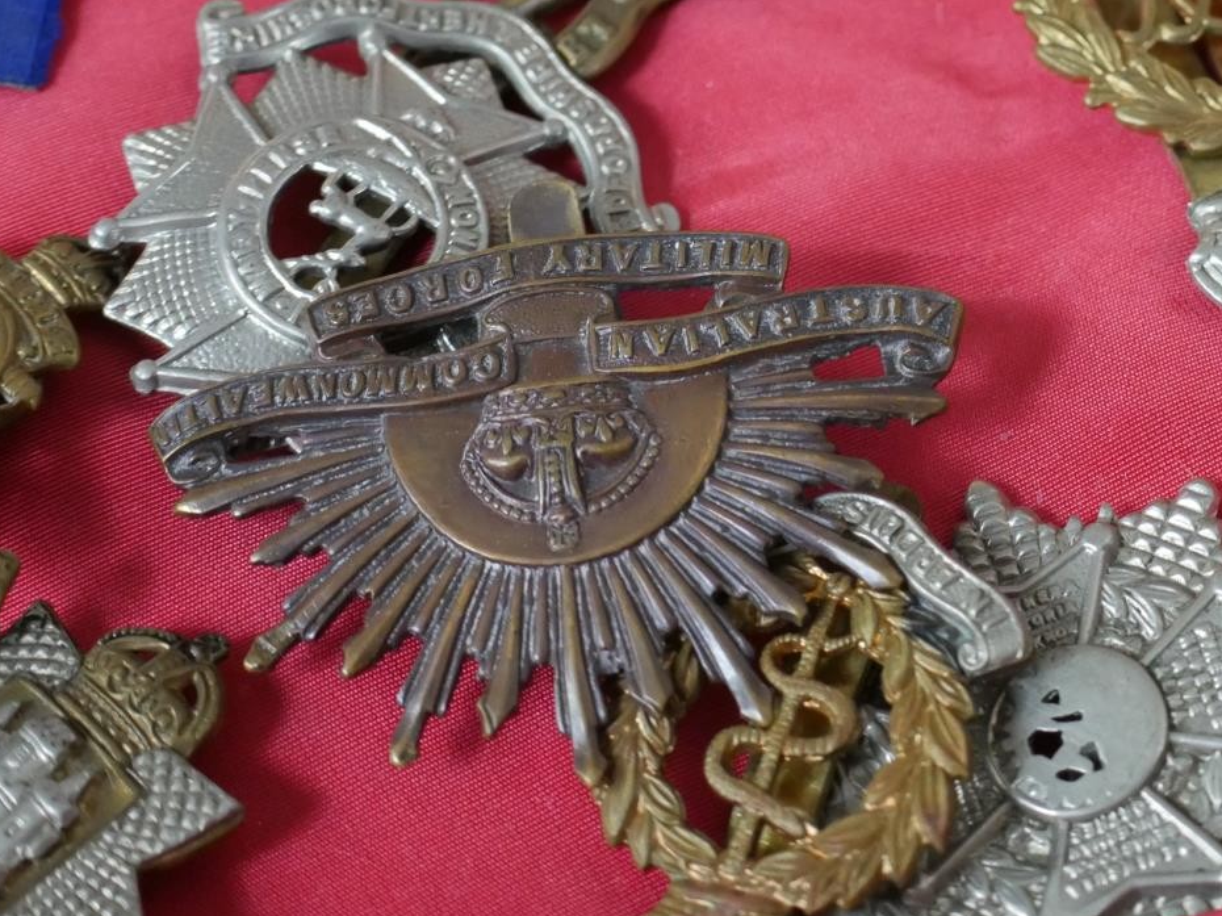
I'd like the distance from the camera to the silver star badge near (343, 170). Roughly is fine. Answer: Around 26 cm.
